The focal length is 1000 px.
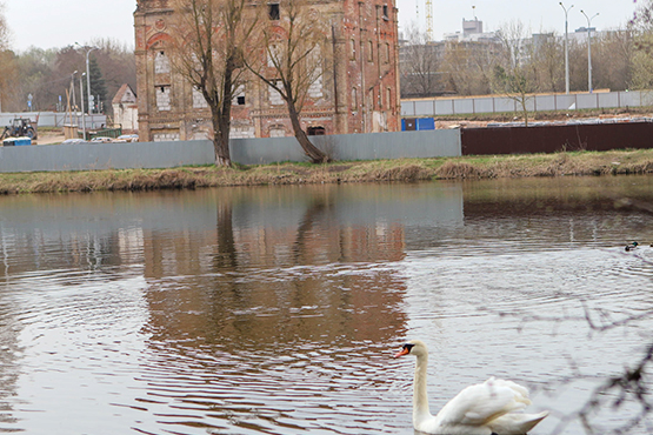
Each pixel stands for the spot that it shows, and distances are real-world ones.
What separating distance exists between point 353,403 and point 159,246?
1633cm

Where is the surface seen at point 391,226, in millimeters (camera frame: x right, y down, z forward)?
(1749, 239, 27201)

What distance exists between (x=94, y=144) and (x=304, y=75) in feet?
46.3

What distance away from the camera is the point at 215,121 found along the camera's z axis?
56.0m

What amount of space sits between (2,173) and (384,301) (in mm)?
49663

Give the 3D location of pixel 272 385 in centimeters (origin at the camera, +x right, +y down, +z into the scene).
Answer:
(-57, 176, 1047)

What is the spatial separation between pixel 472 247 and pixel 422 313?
769 cm

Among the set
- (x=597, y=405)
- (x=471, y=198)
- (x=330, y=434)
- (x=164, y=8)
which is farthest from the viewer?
(x=164, y=8)

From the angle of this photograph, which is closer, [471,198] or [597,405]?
[597,405]

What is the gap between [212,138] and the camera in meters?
62.4

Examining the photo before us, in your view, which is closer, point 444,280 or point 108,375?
point 108,375

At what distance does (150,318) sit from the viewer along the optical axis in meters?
15.0

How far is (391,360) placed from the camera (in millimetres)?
11370

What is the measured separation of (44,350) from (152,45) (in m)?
53.7

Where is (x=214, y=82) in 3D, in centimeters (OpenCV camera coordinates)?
(-612, -737, 5482)

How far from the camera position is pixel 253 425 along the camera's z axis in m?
9.07

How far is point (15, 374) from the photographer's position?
11.6m

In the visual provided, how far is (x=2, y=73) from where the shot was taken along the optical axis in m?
63.7

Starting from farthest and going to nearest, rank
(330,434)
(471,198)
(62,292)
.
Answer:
(471,198), (62,292), (330,434)

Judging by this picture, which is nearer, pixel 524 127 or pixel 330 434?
pixel 330 434

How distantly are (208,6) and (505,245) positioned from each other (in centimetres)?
3543

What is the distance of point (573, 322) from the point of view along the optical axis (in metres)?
12.7

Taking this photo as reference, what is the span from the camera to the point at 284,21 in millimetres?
57499
